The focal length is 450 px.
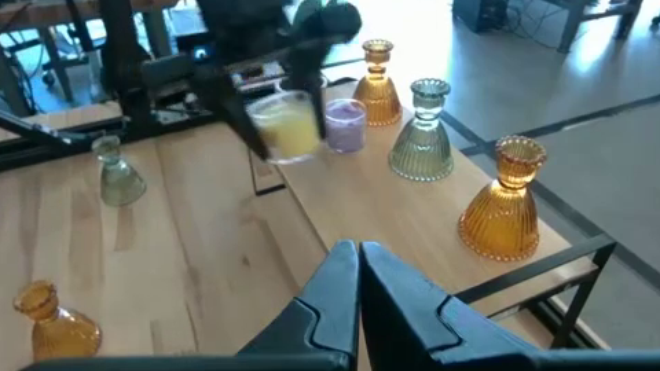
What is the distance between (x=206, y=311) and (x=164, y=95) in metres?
0.26

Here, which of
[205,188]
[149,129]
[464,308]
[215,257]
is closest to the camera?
[464,308]

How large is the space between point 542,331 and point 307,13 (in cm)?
40.8

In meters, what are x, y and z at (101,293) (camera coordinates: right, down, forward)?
(-0.276, 0.130, 0.526)

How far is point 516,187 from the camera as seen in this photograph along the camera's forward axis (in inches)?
13.92

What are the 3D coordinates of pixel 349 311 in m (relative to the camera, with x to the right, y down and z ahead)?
(0.003, 0.020, 0.069)

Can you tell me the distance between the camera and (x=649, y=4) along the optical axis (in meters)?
3.77

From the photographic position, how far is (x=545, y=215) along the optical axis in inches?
74.04

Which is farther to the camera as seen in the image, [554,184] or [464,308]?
[554,184]

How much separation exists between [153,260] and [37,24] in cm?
127.6

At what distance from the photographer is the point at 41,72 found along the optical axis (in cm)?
240.5

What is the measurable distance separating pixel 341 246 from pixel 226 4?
0.28 metres

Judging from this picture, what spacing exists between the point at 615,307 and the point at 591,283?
55.54 inches

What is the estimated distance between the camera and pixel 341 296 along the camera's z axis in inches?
2.95

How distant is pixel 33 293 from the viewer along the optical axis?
0.41 meters

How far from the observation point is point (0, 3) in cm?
139.4

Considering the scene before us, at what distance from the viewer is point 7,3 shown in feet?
4.58

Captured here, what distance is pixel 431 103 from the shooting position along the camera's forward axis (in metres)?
0.43

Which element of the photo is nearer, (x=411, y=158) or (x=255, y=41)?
(x=255, y=41)

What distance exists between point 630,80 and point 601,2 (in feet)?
2.99

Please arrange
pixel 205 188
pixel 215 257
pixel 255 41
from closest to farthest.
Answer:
pixel 255 41
pixel 215 257
pixel 205 188

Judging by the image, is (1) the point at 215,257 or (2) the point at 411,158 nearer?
(2) the point at 411,158

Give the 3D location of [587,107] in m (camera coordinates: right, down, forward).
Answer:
(1.470, -0.442, 2.553)
